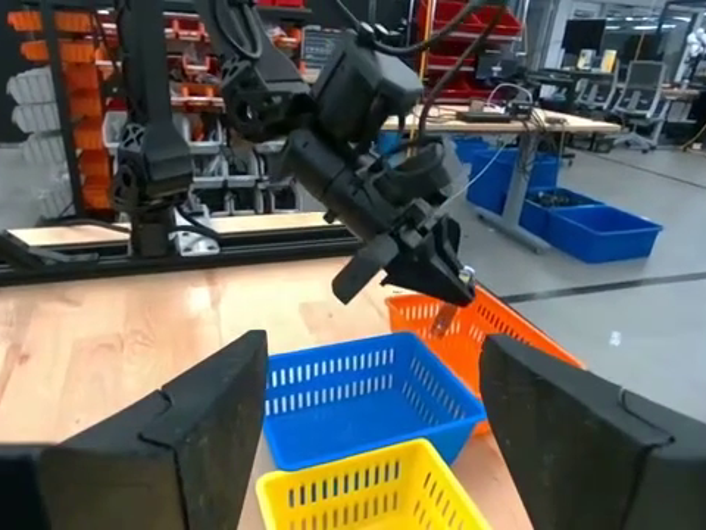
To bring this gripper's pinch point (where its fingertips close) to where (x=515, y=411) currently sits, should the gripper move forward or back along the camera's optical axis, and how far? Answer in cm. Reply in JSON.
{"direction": "back", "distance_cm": 2.0}

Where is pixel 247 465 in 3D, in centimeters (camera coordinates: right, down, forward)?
(-2.0, 3.7, 8.7)

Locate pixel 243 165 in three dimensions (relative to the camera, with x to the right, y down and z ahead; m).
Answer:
(-0.524, -0.471, 2.226)

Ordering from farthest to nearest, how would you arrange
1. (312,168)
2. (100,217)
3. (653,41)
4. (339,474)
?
(653,41) → (100,217) → (312,168) → (339,474)

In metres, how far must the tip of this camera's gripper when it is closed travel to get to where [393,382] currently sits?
0.331

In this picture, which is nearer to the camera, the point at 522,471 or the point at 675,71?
the point at 522,471

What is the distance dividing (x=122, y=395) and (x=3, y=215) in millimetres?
2795

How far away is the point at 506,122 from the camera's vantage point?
259.3 centimetres

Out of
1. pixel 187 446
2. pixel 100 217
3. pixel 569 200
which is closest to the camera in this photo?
pixel 187 446

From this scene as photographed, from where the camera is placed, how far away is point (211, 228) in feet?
2.145

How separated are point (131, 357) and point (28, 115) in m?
2.313

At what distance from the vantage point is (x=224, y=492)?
7.4 centimetres

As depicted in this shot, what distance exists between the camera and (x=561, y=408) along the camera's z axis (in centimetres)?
7.6

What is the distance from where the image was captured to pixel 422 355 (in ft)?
1.313

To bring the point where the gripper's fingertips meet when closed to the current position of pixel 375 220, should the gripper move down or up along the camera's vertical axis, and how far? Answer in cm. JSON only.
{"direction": "up", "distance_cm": 5.6}

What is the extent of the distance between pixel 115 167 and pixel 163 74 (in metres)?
0.127

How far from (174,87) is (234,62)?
1.818 m

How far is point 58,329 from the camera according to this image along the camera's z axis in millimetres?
467

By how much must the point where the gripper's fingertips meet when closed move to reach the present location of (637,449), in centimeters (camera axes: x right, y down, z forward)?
(3.1, 0.4, -4.9)

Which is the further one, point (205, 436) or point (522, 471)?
point (522, 471)

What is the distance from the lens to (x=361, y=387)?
1.364ft

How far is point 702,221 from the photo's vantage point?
3742mm

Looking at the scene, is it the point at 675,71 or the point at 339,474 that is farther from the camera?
the point at 675,71

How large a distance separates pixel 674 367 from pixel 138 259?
2.169m

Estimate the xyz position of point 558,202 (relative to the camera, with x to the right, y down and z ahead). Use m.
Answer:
(1.376, -0.422, 3.290)

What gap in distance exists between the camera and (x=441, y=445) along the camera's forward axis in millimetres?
327

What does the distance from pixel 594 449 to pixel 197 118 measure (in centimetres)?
219.5
